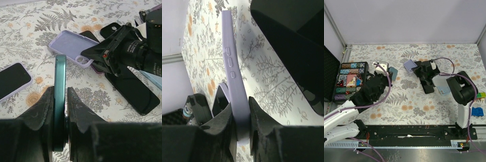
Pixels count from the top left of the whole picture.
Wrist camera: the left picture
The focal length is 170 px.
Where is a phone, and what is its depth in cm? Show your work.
Position in the image: (59, 80)
Edge pixels: (59, 54), (59, 151)
Span in the image = 151 − 54 = 97 px
Actual span ≈ 6.2 cm
Depth = focal length × actual span / span in the image = 170 × 6.2 / 97 = 10.9 cm
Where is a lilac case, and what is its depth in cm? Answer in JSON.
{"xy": [0, 86], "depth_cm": 41.7}
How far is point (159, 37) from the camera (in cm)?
25.3
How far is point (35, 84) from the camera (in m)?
0.438
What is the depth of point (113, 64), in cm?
35.3
